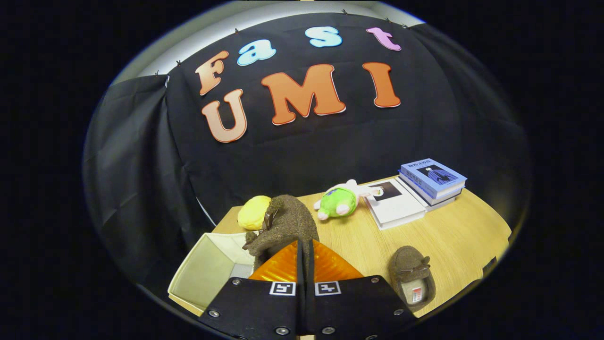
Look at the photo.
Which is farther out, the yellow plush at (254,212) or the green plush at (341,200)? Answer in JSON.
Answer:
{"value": "yellow plush"}
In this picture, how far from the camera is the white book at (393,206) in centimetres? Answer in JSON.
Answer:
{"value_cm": 44}
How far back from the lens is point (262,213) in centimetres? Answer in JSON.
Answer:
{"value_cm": 53}
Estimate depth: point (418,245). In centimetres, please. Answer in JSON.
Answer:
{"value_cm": 29}
